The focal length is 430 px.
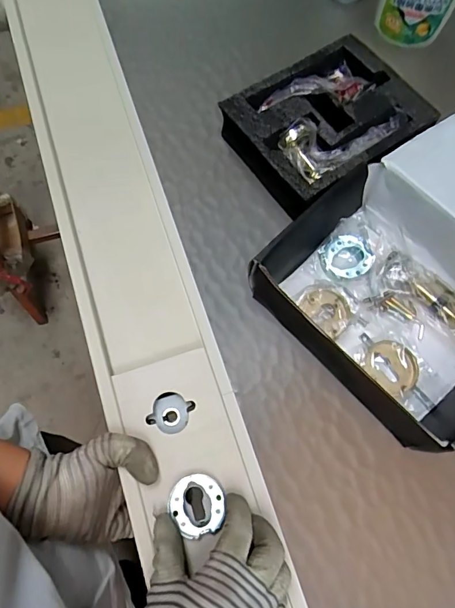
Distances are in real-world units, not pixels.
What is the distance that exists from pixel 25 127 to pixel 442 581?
5.747 feet

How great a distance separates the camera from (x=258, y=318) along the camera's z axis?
1.455 feet

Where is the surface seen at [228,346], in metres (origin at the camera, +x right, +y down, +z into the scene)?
(0.001, 0.043, 0.432)

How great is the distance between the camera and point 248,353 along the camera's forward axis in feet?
1.41

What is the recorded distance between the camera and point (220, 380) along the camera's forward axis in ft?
1.32

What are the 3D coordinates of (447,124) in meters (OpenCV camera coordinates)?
(0.247, -0.202, 0.479)

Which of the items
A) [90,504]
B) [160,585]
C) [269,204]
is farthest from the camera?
[269,204]

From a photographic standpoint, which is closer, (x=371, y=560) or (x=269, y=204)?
(x=371, y=560)

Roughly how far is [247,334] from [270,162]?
0.585 ft

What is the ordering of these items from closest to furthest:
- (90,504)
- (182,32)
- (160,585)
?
(160,585), (90,504), (182,32)

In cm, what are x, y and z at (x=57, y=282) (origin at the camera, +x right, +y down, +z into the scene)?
(-56.3, -7.0, 141.4)

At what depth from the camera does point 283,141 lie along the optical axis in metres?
0.45

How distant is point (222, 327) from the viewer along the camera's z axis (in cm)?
43.8

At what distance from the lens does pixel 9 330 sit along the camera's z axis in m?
1.40

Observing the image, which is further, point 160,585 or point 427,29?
point 427,29

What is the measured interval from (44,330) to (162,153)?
1039 mm

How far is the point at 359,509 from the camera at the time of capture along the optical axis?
1.262 ft

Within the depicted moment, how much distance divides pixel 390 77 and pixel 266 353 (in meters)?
0.34

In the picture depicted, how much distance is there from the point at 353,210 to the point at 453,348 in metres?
0.17

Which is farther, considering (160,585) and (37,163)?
(37,163)

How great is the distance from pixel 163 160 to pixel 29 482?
14.65 inches

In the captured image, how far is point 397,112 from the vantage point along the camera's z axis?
18.38 inches

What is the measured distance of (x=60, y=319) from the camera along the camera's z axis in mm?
1386
